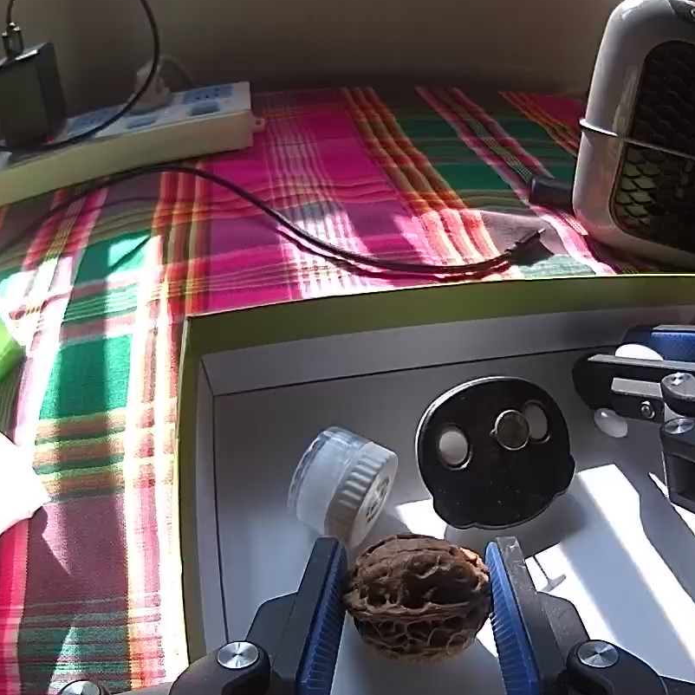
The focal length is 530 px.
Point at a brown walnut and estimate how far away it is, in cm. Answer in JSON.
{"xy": [417, 597], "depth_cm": 10.3}
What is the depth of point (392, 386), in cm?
17.6
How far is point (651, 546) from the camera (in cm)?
14.8
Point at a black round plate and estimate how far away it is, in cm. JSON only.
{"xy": [492, 453], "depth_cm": 14.3}
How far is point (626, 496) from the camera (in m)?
0.158
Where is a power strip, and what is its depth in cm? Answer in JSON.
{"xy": [89, 150], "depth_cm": 25.3}
